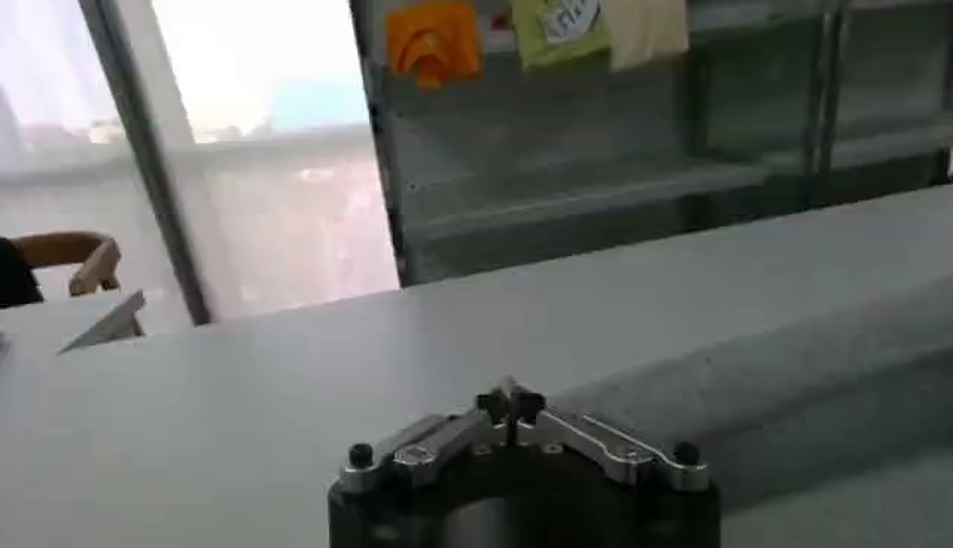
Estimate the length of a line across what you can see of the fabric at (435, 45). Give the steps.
True span ≈ 18.0 cm
Opposite edges: (389, 53), (479, 38)
Span in the image = √((479 − 389)² + (53 − 38)²) = 91 px
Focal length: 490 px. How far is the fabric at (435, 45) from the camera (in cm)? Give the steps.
Distance from the camera = focal length × true span / span in the image = 490 × 18.0 / 91 = 96.9 cm
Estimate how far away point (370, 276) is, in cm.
168.2
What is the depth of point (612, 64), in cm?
102.7
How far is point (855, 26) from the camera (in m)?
1.522
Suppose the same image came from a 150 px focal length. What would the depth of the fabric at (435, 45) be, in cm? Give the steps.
Distance from the camera = focal length × true span / span in the image = 150 × 18.0 / 91 = 29.7 cm
